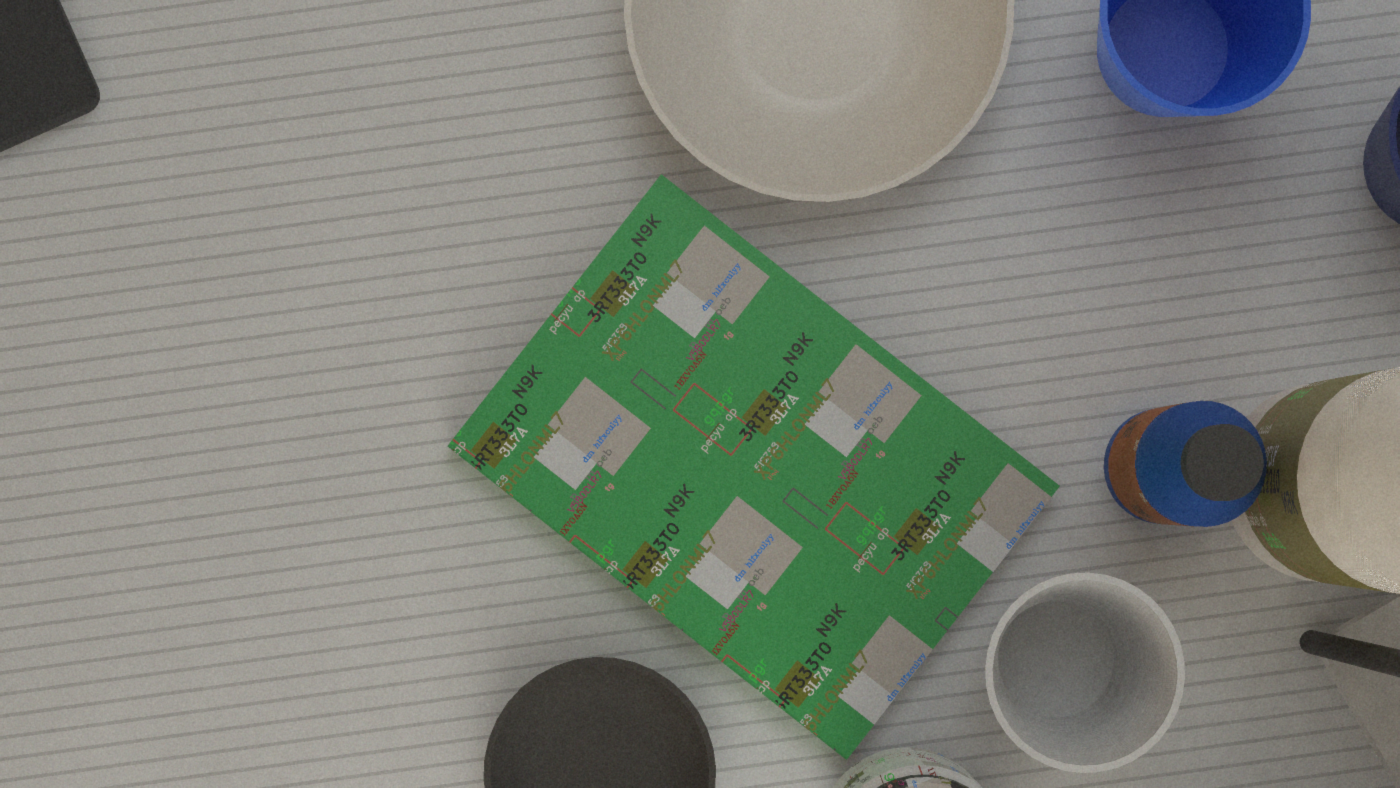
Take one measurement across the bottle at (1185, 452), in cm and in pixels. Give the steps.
Physical span ≈ 4.9 cm
Edge pixels: (1185, 403), (1185, 525)
Span in pixels = 525 - 403 = 122 px
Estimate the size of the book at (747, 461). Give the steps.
Physical span ≈ 22.0 cm
Edge pixels: (555, 310), (953, 622)
Span in pixels = sqrt((953 - 555)^2 + (622 - 310)^2) = 506 px
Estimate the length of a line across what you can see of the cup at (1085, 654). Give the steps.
Physical span ≈ 8.1 cm
Edge pixels: (1085, 573), (1085, 772)
Span in pixels = 772 - 573 = 199 px
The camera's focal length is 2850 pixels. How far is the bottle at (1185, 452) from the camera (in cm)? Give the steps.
Depth = focal length * physical span / span in pixels = 2850 * 4.9 / 122 = 114.5 cm
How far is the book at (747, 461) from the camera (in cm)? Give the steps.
Depth = focal length * physical span / span in pixels = 2850 * 22.0 / 506 = 123.9 cm
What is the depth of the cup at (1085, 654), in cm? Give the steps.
Depth = focal length * physical span / span in pixels = 2850 * 8.1 / 199 = 116.0 cm
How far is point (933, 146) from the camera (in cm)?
122.8
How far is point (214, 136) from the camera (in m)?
1.26
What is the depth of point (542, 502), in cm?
124.0
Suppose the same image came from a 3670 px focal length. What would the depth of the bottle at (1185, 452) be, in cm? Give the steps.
Depth = focal length * physical span / span in pixels = 3670 * 4.9 / 122 = 147.4 cm
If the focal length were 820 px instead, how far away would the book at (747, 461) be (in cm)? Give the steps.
Depth = focal length * physical span / span in pixels = 820 * 22.0 / 506 = 35.7 cm
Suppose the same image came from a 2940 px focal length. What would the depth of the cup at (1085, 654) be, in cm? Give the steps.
Depth = focal length * physical span / span in pixels = 2940 * 8.1 / 199 = 119.7 cm
